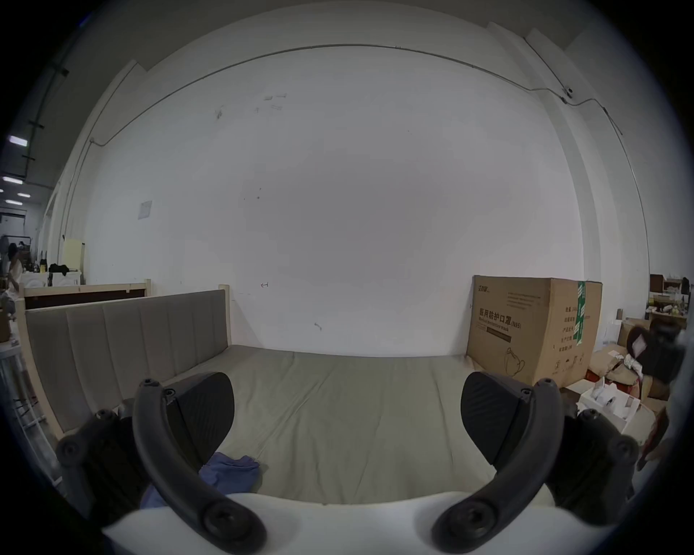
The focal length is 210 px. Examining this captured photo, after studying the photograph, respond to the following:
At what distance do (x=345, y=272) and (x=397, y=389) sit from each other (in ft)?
2.181

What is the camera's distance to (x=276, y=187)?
1156 millimetres

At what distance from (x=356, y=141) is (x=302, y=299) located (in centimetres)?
105.2

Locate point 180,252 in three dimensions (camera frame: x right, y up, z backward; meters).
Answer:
(-1.237, 0.196, -1.188)

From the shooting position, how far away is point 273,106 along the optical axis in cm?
115.1

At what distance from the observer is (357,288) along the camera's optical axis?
114.6cm

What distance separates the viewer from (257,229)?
1.164m

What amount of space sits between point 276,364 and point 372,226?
2.979 feet

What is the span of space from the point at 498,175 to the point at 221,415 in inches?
67.39

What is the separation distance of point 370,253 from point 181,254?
4.417 feet

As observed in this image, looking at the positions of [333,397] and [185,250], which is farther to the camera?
[185,250]

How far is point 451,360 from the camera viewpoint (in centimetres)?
102.5

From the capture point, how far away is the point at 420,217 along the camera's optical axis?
1.122 meters

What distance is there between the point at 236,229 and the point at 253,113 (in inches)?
38.50

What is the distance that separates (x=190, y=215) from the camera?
1185 millimetres

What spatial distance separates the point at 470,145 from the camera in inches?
42.70

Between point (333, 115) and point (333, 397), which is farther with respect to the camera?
point (333, 115)

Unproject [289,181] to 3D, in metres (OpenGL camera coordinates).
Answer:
(-0.356, 0.603, -1.151)

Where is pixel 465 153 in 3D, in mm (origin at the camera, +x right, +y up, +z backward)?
(812, 863, -1090)

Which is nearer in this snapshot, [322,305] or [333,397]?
[333,397]

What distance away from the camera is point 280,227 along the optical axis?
115.8 centimetres
